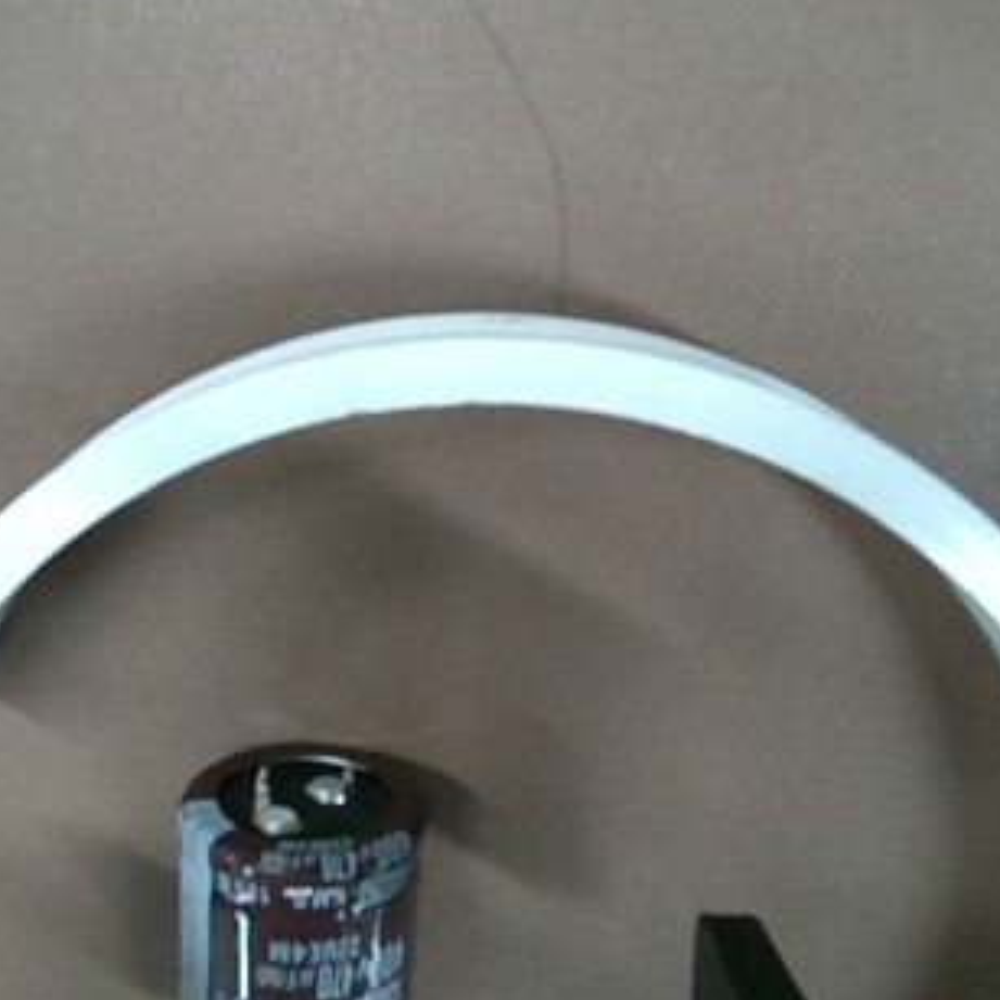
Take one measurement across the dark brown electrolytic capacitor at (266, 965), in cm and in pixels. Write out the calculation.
Real span ≈ 2.8 cm
Opposite edges: (180, 965), (412, 965)
Span in pixels = 412 - 180 = 232 px
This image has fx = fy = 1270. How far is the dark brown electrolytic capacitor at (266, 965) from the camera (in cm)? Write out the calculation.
Depth = focal length · real span / span in pixels = 1270 · 2.8 / 232 = 15.3 cm
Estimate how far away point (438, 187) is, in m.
0.148
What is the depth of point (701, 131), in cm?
14.3
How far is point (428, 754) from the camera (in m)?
0.168
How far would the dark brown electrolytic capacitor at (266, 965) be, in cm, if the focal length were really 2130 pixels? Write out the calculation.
Depth = focal length · real span / span in pixels = 2130 · 2.8 / 232 = 25.7 cm
